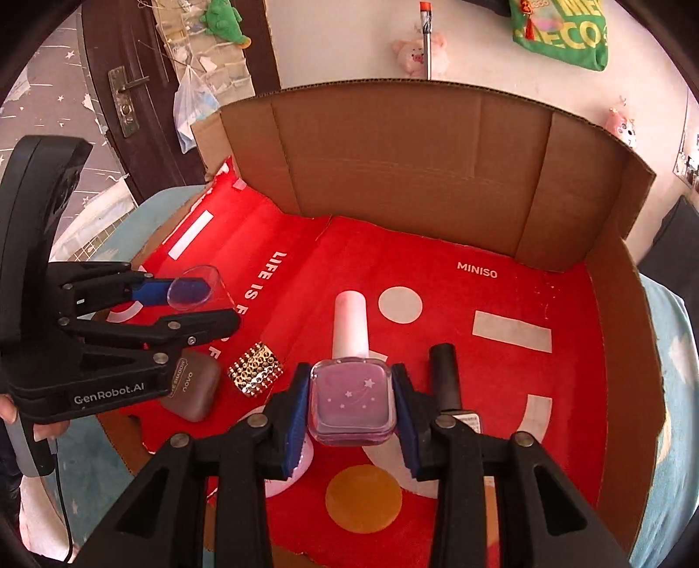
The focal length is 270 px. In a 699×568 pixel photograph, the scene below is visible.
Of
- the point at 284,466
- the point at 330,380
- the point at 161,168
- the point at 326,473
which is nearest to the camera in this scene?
the point at 284,466

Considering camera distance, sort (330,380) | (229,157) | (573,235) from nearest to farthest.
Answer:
(330,380) < (573,235) < (229,157)

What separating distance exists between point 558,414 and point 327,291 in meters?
0.189

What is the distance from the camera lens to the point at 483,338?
16.7 cm

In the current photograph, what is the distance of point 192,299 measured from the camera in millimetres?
139

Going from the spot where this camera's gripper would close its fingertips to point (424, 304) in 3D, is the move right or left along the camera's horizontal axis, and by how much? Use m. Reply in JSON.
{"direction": "right", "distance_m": 0.053}

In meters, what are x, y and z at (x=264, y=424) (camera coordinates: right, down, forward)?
(-0.026, 0.037, 0.073)

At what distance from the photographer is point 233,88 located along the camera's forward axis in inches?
27.48

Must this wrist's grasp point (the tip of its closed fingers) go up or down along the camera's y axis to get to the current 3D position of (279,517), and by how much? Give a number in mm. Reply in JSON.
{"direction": "down", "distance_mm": 83}

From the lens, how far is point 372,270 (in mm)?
211

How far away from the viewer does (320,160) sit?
0.205 metres

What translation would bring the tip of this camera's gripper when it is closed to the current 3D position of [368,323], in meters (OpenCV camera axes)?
(0.012, -0.023, 0.053)

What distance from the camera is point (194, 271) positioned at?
151 mm

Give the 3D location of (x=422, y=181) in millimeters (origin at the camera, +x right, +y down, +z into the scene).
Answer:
(56, -94, 187)

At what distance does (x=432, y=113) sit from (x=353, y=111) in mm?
57

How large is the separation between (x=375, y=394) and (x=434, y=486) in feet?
0.248

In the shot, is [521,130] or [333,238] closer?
[521,130]

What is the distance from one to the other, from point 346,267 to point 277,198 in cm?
11.9

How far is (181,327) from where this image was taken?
0.377 ft

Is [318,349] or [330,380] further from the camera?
[318,349]

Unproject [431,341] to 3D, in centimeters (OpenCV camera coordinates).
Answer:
(5.4, 2.5, 17.1)

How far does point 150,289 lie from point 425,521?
21.5cm

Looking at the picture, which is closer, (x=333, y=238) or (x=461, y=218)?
(x=461, y=218)

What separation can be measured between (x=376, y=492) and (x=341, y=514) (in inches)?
0.81

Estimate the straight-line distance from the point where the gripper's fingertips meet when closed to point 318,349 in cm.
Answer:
5.0

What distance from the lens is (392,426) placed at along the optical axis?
0.093 m

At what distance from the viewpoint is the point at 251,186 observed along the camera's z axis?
0.255m
